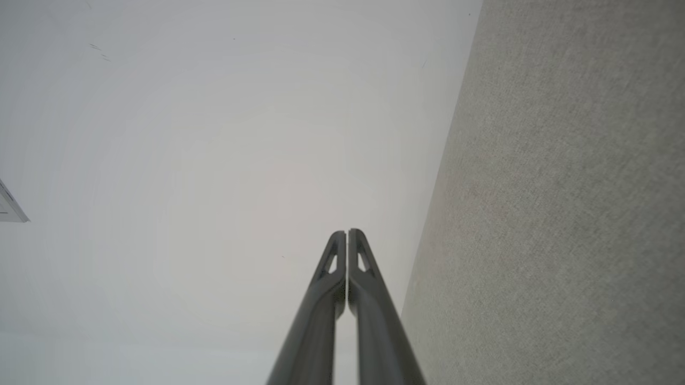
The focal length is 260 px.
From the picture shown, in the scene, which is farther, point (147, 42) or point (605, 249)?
point (147, 42)

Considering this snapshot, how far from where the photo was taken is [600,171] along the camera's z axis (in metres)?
0.133

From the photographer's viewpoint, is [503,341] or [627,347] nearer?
[627,347]

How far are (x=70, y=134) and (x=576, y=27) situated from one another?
28.81 inches

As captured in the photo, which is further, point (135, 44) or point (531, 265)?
point (135, 44)

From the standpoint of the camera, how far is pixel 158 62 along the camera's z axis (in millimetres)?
448

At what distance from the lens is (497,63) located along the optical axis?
22.7 centimetres

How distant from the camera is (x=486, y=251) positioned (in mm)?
231

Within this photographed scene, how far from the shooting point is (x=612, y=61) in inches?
4.95

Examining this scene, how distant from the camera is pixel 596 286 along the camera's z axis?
13.5 cm

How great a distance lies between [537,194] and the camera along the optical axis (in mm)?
176

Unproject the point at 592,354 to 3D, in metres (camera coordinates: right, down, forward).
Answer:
(0.135, 0.077, 0.136)

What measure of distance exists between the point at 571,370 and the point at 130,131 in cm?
67.7

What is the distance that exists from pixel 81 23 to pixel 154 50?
0.393ft

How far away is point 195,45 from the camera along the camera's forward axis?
1.458ft

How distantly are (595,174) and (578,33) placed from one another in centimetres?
8.3

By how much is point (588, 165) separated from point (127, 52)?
0.630 m

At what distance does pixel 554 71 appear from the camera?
16.3 cm

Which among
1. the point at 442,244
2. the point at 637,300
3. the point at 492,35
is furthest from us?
the point at 442,244

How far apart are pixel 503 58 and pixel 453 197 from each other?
0.461ft

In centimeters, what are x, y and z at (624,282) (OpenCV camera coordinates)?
(13.6, 3.4, 12.2)

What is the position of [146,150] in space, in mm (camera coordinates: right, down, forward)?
(-378, -119, 505)

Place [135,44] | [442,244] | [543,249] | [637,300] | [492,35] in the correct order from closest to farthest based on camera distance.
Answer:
[637,300] → [543,249] → [492,35] → [442,244] → [135,44]
